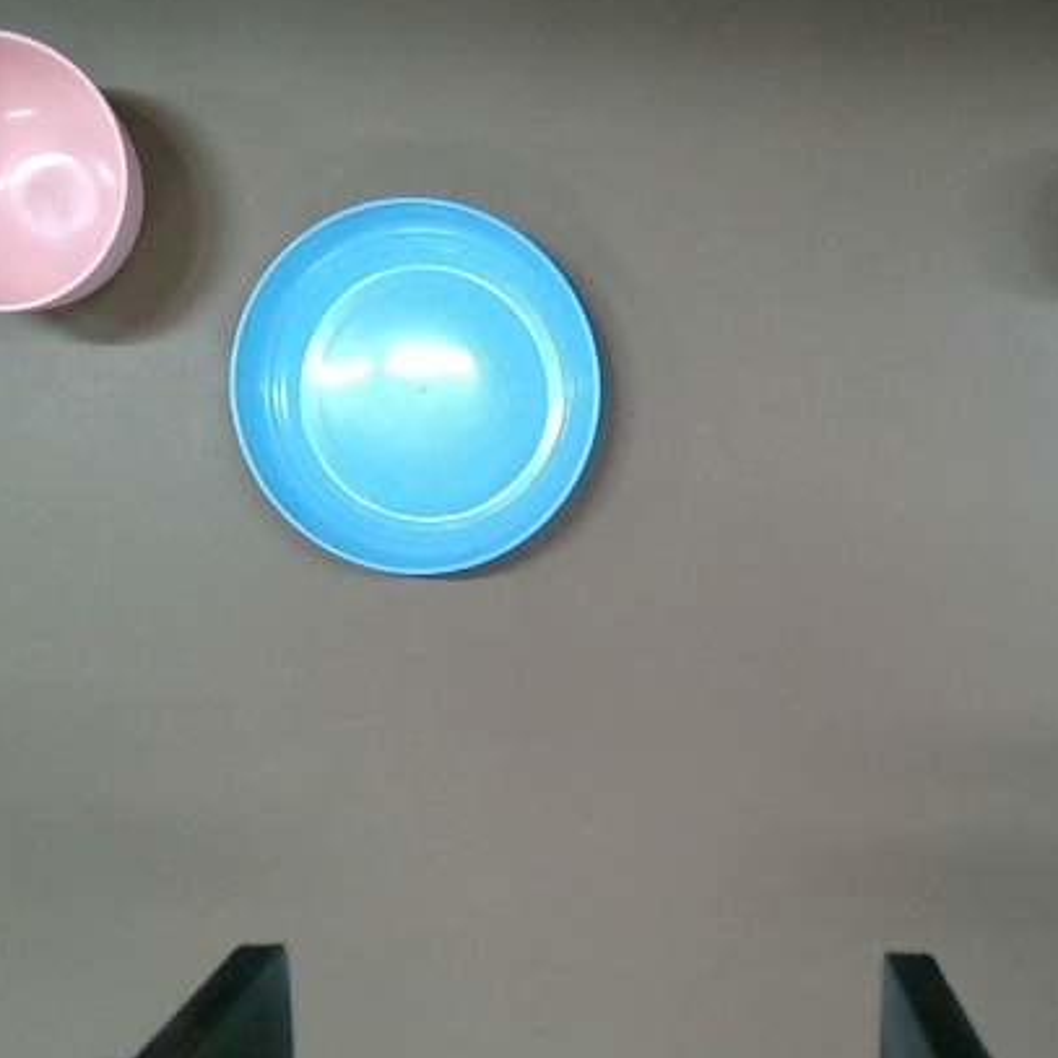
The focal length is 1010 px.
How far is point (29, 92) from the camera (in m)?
0.520
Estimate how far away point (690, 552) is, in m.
0.569
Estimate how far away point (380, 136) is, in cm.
54.7
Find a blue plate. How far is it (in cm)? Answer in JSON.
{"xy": [414, 352], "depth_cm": 55.2}
